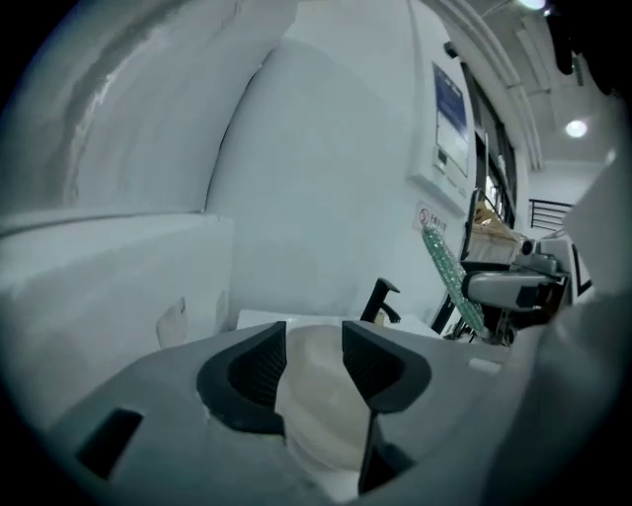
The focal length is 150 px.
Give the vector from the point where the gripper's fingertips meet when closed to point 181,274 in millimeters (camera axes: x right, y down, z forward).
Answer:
(-153, -28, 17)

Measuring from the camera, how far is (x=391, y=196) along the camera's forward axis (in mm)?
447

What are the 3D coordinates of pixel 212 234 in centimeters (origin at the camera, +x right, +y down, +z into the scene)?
(-16.2, -2.5, 20.6)

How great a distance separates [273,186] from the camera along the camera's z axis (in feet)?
1.111

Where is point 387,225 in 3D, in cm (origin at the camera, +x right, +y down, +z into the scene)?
(23.8, -8.3, 46.5)

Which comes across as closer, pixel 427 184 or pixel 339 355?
pixel 339 355

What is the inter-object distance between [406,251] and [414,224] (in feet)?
0.351

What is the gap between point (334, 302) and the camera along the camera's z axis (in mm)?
463

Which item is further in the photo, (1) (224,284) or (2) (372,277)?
(2) (372,277)

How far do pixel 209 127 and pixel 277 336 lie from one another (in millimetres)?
313

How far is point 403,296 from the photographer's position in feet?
1.834

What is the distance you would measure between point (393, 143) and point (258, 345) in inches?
23.98

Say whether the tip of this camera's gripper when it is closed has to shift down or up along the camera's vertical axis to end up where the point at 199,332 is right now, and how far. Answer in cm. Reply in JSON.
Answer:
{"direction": "down", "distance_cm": 7.2}

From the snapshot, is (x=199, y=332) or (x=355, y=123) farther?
(x=355, y=123)

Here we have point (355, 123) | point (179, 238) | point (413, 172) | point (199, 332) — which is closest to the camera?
point (179, 238)

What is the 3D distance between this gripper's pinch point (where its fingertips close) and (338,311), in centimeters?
40.2

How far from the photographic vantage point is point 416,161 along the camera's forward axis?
42.7 cm

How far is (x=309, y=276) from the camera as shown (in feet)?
1.376

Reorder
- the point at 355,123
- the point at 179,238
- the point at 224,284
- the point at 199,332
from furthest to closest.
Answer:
1. the point at 355,123
2. the point at 224,284
3. the point at 199,332
4. the point at 179,238

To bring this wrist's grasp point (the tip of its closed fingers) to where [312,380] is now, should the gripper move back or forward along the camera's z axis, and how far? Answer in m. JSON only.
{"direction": "forward", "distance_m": 0.126}

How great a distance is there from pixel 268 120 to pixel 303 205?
0.793 feet

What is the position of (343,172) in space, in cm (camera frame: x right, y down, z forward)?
(7.5, -21.9, 38.5)

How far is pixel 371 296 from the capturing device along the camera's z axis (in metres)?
0.391

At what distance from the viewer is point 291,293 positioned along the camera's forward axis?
415 millimetres

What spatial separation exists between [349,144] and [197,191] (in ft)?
1.305

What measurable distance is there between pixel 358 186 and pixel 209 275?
0.424 m

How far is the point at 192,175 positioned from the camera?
0.183 metres
